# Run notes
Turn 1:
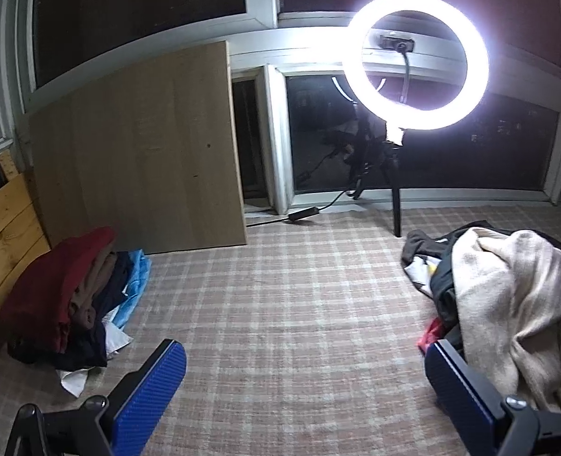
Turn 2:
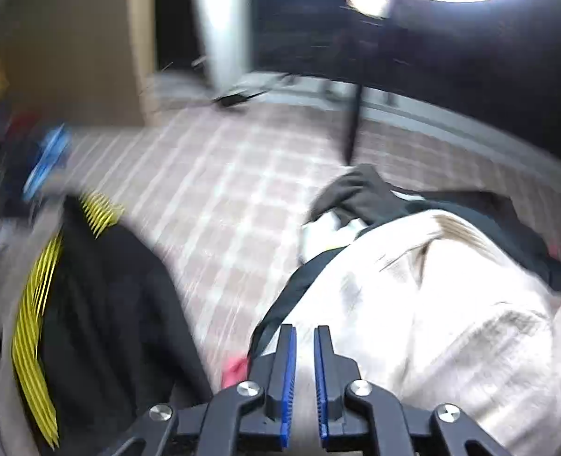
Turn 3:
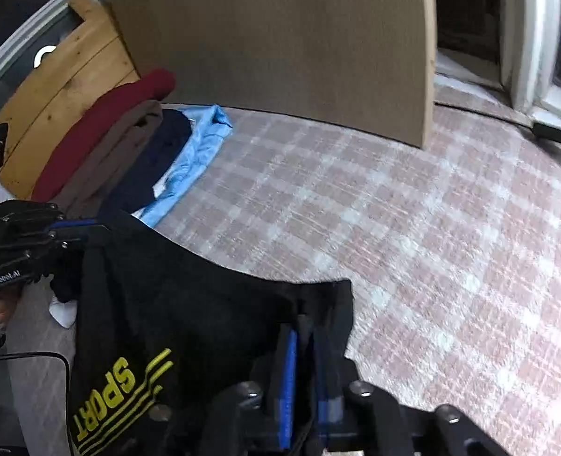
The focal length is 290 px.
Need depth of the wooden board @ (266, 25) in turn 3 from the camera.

Roughly 225 millimetres.

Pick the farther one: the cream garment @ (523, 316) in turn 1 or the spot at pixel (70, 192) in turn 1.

The spot at pixel (70, 192) in turn 1.

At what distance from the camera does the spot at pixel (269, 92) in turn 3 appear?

Roughly 295 millimetres.

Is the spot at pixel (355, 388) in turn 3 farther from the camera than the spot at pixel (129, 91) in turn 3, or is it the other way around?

The spot at pixel (129, 91) in turn 3.

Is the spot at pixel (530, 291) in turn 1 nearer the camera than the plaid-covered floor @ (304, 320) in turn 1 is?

Yes.

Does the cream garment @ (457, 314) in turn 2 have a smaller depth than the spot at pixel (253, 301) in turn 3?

Yes.

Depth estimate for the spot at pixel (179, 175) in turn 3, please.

Roughly 299 millimetres.

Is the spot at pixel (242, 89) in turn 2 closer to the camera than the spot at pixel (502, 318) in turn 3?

No.

